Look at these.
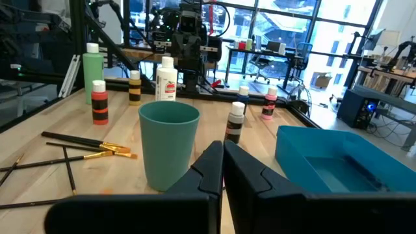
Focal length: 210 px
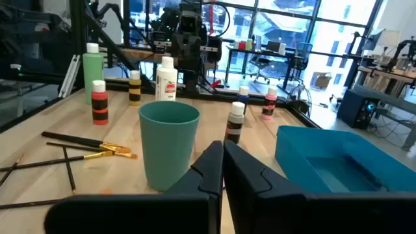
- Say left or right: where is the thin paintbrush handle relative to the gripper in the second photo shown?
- left
